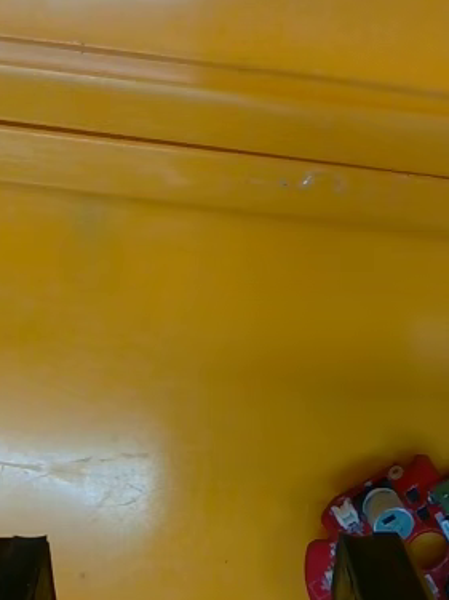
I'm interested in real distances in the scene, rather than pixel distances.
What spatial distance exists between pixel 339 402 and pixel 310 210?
116 mm

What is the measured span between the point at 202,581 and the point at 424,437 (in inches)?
4.76

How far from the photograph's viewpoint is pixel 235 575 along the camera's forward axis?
294 millimetres

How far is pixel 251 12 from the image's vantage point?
20.8cm

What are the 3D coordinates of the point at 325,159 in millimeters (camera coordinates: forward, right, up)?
(163, 26, 37)

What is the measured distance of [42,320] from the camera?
0.25 m

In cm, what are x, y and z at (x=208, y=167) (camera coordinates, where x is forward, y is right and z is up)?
(16.3, -0.4, 3.5)

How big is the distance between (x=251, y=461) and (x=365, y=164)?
15.2 centimetres

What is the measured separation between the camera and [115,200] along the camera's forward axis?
0.23 metres

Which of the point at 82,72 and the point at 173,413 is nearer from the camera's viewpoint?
the point at 82,72

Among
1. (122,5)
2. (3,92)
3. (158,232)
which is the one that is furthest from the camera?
(158,232)

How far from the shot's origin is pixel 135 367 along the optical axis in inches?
10.08

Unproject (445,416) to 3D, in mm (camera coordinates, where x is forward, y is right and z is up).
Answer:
(263, 90, -47)

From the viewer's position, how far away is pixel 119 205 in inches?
9.12

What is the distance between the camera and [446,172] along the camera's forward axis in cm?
16.4

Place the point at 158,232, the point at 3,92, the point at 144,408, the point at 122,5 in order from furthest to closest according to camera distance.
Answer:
the point at 144,408 → the point at 158,232 → the point at 122,5 → the point at 3,92

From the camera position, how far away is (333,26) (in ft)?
0.69

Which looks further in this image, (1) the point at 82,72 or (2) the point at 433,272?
(2) the point at 433,272

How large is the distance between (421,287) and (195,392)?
98mm

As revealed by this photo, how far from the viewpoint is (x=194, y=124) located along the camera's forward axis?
159 mm

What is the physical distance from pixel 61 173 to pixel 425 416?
179 mm

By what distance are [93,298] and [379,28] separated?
0.470ft

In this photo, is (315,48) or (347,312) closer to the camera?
(315,48)
